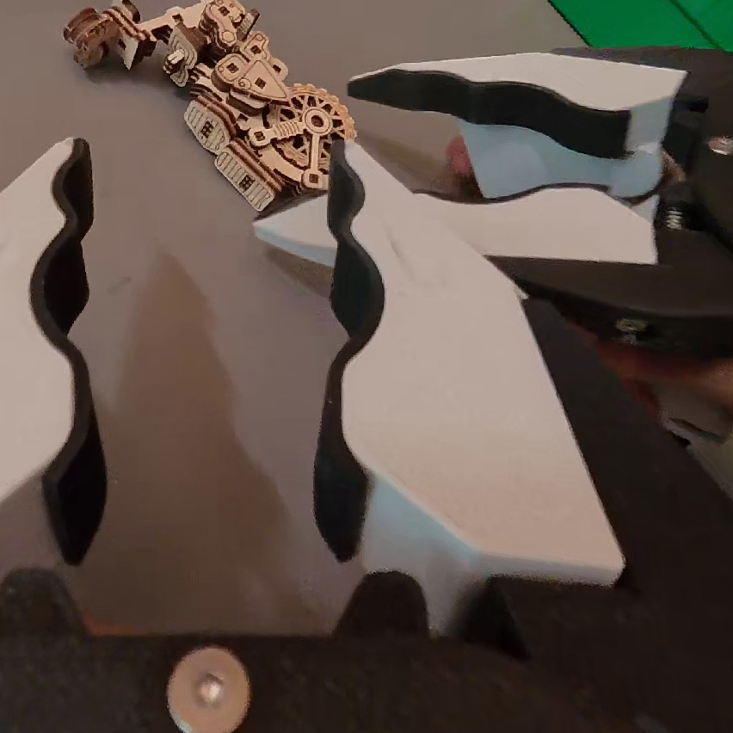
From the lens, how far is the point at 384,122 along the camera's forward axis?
0.941 feet

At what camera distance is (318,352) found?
8.47 inches

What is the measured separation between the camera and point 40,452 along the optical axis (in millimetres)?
70

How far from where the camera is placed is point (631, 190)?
0.224 m

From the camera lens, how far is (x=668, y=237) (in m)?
0.170

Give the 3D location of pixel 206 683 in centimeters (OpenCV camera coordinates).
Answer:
(-1.3, 2.3, 5.7)

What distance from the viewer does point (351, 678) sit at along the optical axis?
0.189 ft

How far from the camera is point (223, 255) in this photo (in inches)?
8.18

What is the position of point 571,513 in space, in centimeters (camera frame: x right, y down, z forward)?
(1.8, 1.3, 7.7)

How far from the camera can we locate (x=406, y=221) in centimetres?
11.0

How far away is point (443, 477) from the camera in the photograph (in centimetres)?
7.7
